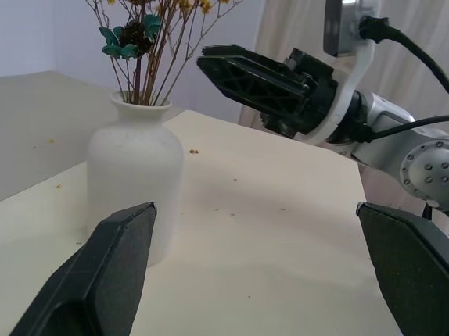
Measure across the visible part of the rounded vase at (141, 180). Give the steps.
Physical size ≈ 7.2 cm
Endpoints: (87, 172), (180, 187)
Size in pixels = √((180 − 87)² + (187 − 172)²) = 94 px
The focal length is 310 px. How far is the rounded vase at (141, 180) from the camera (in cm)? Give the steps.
Distance = focal length × physical size / size in pixels = 310 × 7.2 / 94 = 23.7 cm
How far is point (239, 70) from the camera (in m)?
0.214
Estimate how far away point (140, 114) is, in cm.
21.6
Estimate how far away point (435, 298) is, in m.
0.066
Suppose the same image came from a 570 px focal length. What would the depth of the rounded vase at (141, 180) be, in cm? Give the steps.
Distance = focal length × physical size / size in pixels = 570 × 7.2 / 94 = 43.7 cm
